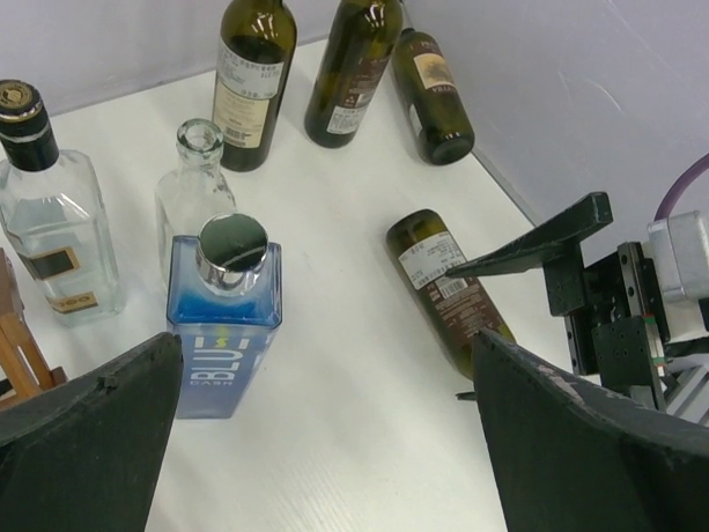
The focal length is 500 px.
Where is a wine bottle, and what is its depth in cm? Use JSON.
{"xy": [257, 45], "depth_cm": 46.7}
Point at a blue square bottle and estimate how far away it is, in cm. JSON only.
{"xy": [227, 268], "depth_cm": 23.3}
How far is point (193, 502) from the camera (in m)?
0.460
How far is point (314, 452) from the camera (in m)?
0.509
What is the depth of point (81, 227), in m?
0.357
